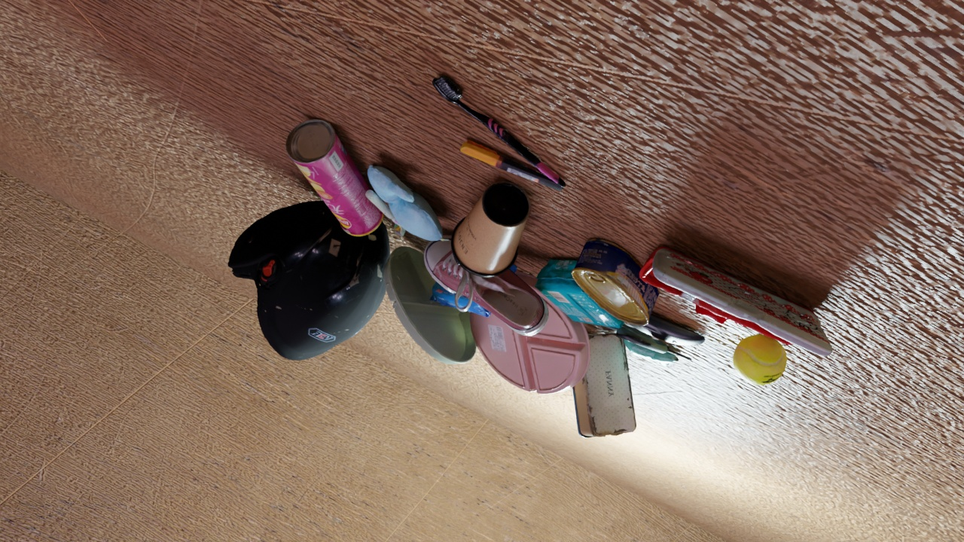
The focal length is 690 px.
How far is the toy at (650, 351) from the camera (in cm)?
113.2
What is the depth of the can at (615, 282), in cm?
90.3
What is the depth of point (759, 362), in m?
0.867
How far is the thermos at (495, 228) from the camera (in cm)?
88.2
